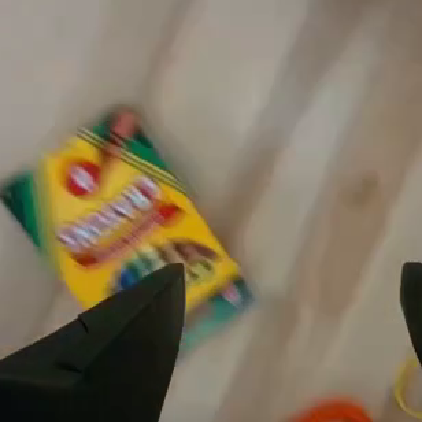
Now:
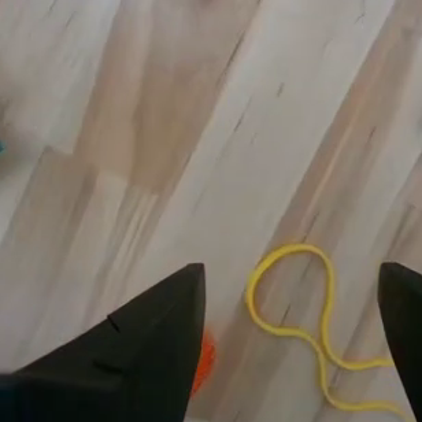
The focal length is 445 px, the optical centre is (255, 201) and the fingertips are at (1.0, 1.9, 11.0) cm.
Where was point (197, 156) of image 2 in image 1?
[359, 293]
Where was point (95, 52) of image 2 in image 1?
[300, 238]
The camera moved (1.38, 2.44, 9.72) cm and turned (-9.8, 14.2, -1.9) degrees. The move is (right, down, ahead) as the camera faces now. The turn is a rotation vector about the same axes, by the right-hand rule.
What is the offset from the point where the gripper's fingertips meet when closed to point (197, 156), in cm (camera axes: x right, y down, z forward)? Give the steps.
Match in image 1: (359, 293)
Lens distortion: small
Without the rotation = (359, 293) rotated by (9.8, -14.2, 1.9) degrees = (244, 215)
Parallax in y = 215 − 156 = 59 px
Pixels from centre = 215 − 201 = 14 px
Depth = (focal length × move down − pixels from centre × move ahead) / parallax = (445 × 2.44 − 14 × 9.72) / 59 = (1085.8 − 136.08) / 59 = 949.72 / 59 = 16.1 cm
Right of the camera = (x − centre x) × depth / focal length = (197 − 255) × 16.1 / 445 = -2.1 cm
Down from the camera = (y − centre y) × depth / focal length = (156 − 201) × 16.1 / 445 = -1.6 cm
From the fingertips = (right, down, depth) − fingertips = (-2.1, -1.6, 16.1) − (1.0, 1.9, 11.0) = (-3.1, -3.5, 5.1) cm
If I closed now, would that point be between the fingertips? no
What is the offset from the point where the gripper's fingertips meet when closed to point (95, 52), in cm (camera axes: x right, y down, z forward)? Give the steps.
Match in image 1: (300, 238)
Lens distortion: small
Without the rotation = (300, 238) rotated by (9.8, -14.2, 1.9) degrees = (189, 161)
Parallax in y = 161 − 52 = 109 px
Pixels from centre = 161 − 201 = -40 px
Depth = (focal length × move down − pixels from centre × move ahead) / parallax = (445 × 2.44 − (-40) × 9.72) / 109 = (1085.8 − (-388.8)) / 109 = 1474.6 / 109 = 13.5 cm
Right of the camera = (x − centre x) × depth / focal length = (95 − 255) × 13.5 / 445 = -4.9 cm
Down from the camera = (y − centre y) × depth / focal length = (52 − 201) × 13.5 / 445 = -4.5 cm
From the fingertips = (right, down, depth) − fingertips = (-4.9, -4.5, 13.5) − (1.0, 1.9, 11.0) = (-5.9, -6.4, 2.5) cm
If I closed now, would that point be between the fingertips? no
